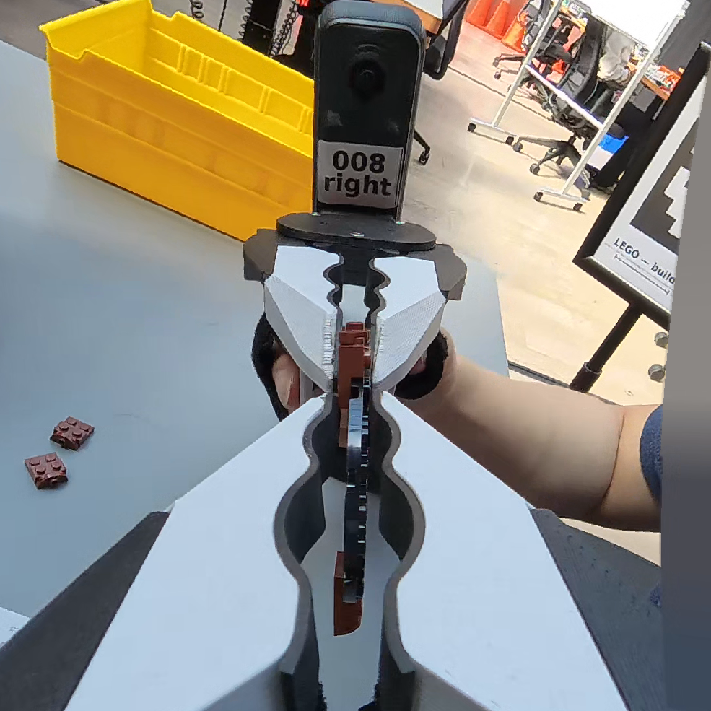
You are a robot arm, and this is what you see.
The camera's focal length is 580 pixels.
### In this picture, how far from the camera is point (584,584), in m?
0.077 metres

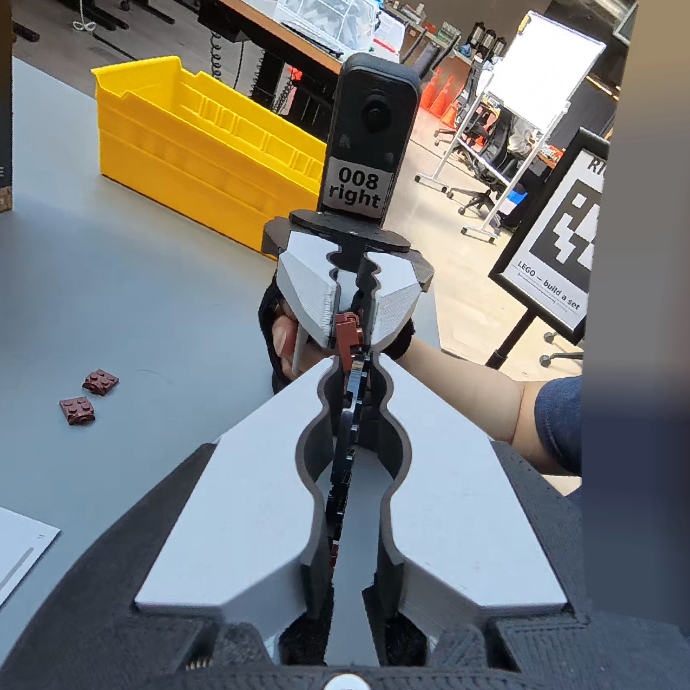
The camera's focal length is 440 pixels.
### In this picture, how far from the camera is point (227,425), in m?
0.347 metres

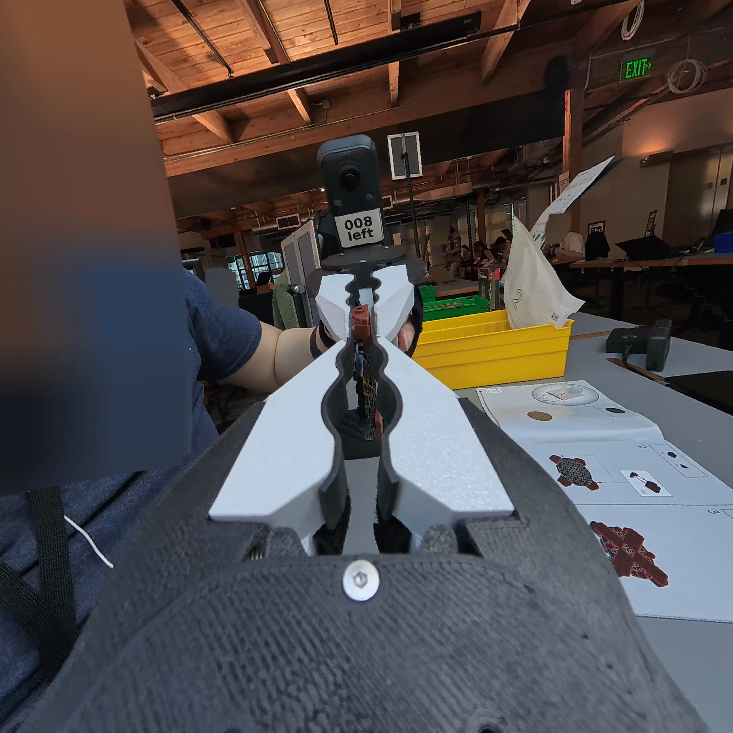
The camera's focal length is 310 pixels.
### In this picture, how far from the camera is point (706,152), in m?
4.695 metres

